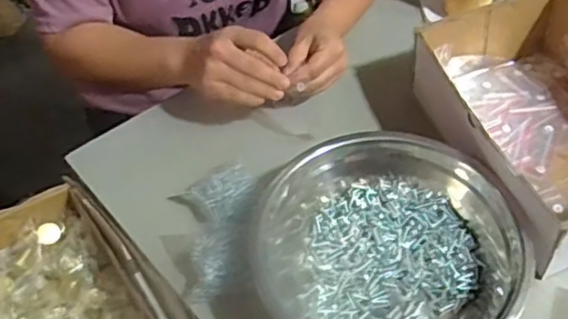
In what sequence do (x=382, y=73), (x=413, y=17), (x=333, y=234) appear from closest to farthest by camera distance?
(x=333, y=234)
(x=382, y=73)
(x=413, y=17)

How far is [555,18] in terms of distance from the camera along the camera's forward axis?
0.710 metres

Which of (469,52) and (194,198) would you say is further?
(469,52)

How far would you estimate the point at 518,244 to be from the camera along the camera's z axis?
53.7cm

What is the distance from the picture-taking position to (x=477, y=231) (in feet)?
1.997

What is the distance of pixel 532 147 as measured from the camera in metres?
0.671

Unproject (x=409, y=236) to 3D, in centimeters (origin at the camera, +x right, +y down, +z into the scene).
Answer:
(12.7, 7.8, 61.1)

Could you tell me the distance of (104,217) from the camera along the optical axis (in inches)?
26.78

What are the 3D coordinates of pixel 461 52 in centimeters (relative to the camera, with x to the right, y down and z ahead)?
(21.3, -12.9, 72.0)

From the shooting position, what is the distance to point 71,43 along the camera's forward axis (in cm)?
77.7

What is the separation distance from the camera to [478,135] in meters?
0.594

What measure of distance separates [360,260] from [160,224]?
8.47 inches

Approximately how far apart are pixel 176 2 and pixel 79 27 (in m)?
0.123

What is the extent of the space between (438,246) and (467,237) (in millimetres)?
31

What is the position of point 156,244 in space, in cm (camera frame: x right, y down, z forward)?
(-13.0, 8.7, 64.3)

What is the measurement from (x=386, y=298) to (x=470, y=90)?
29.9 cm

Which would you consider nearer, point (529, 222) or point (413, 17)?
point (529, 222)

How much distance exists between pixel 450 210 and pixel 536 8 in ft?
0.935

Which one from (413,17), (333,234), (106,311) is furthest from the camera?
(413,17)

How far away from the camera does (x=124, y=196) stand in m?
0.677

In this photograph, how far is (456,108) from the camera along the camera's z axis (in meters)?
0.622

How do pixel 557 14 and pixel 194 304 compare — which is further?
pixel 557 14

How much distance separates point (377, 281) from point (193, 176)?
0.244 metres
